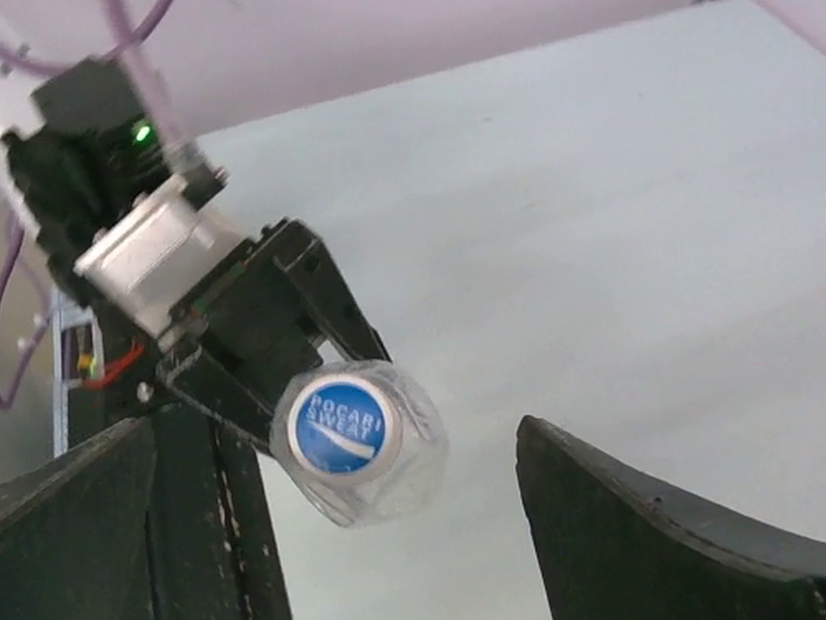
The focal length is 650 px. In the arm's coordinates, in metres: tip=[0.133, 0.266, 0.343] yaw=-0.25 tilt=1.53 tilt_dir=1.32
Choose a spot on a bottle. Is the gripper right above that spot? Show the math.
Bottle: pixel (357, 430)
Going straight down, the gripper lands at: (349, 499)
Gap right in the image ≈ 0.005 m
Gap up in the image ≈ 0.015 m
Image right, in the arm's axes = (cos(yaw), sin(yaw)) = (cos(-0.25), sin(-0.25)) = (0.969, -0.247)
Image up, in the arm's axes = (-sin(yaw), cos(yaw)) = (0.247, 0.969)
Move = gap right * image right + gap up * image up = 0.005 * (0.969, -0.247) + 0.015 * (0.247, 0.969) = (0.009, 0.013) m
Target = tip + move = (0.133, 0.266) + (0.009, 0.013) = (0.142, 0.279) m
Length of the move = sqrt(0.009^2 + 0.013^2) = 0.016 m
Lined up (within 0.02 m)? 0.016 < 0.02, so yes
